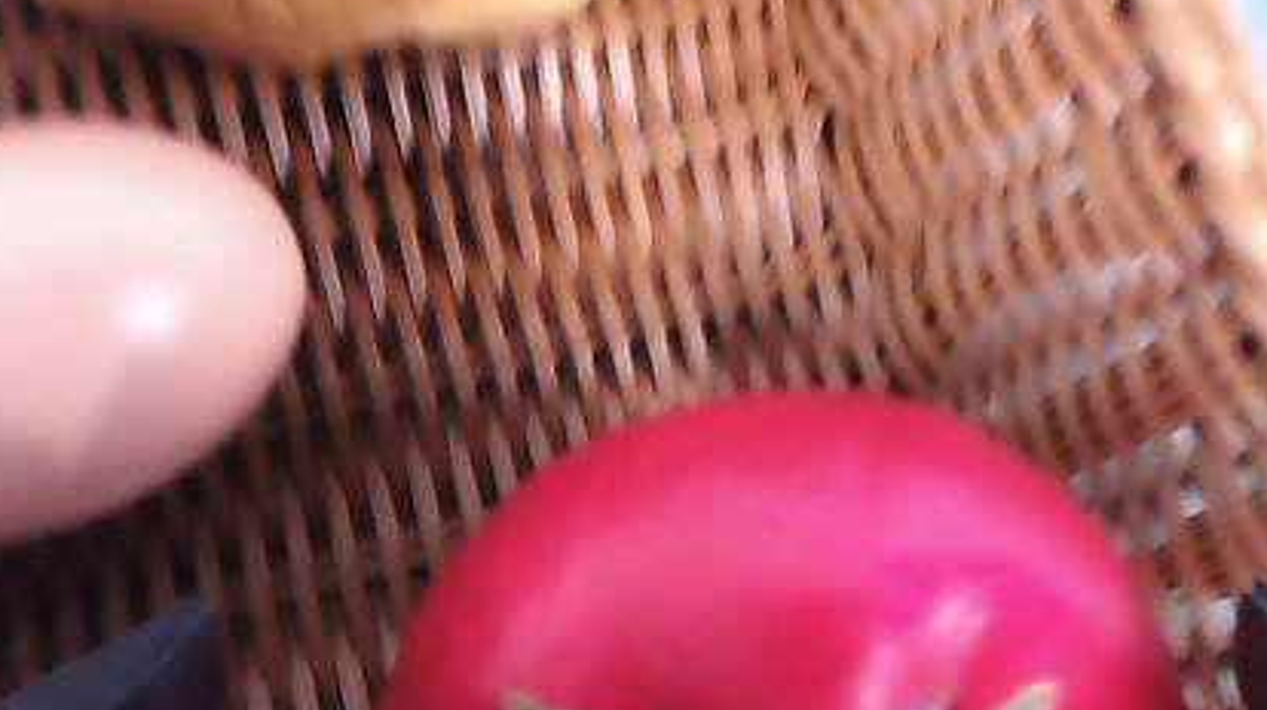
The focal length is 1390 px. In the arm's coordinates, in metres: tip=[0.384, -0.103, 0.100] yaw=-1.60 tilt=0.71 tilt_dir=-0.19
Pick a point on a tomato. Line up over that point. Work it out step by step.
Tomato: pixel (791, 708)
Going straight down, the gripper lands at: (747, 629)
Gap right in the image: about 0.002 m
Gap up in the image: about -0.008 m
Image right, in the arm's axes = (cos(yaw), sin(yaw)) = (cos(-1.60), sin(-1.60)) = (-0.029, -1.000)
Image up, in the arm's axes = (-sin(yaw), cos(yaw)) = (1.000, -0.029)
Move = gap right * image right + gap up * image up = 0.002 * (-0.029, -1.000) + (-0.008) * (1.000, -0.029) = (-0.008, -0.002) m
Goal = tip + move = (0.384, -0.103) + (-0.008, -0.002) = (0.376, -0.105) m
Length of the move = sqrt((-0.008)^2 + (-0.002)^2) = 0.008 m
Lined up to begin with (within 0.02 m)? 0.008 < 0.02, so yes
